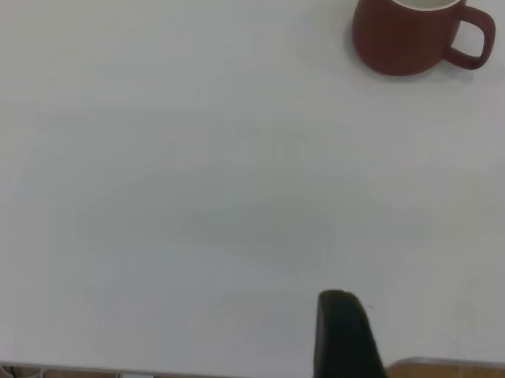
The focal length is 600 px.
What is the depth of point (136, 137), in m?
0.55
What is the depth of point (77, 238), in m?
0.51
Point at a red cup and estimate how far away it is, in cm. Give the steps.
Pixel: (410, 11)
Edges: (354, 12), (483, 12)
Span in the image = 483 − 354 = 129 px
Real span ≈ 11.2 cm
Distance = focal length × real span ÷ span in the image = 600 × 11.2 ÷ 129 = 52.1 cm
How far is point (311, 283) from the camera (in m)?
0.49
